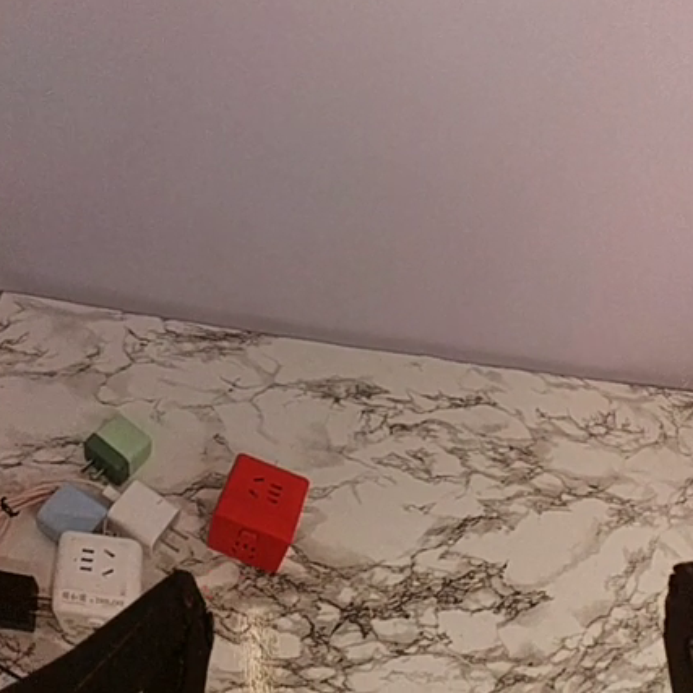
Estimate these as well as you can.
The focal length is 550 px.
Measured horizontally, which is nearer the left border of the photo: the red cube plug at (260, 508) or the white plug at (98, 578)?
the white plug
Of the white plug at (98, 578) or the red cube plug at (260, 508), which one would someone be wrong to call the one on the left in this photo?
the red cube plug
